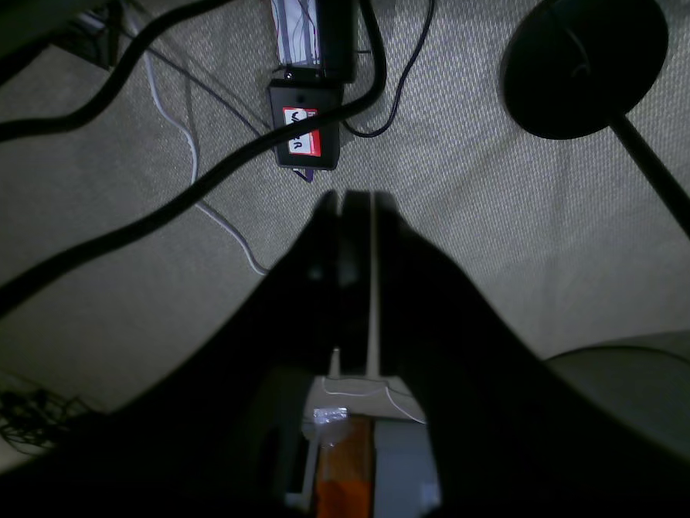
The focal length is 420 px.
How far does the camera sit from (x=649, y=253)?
13.72 inches

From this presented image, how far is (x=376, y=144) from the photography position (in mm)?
300

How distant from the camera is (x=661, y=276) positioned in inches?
14.32

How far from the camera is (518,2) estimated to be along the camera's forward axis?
23.6 cm
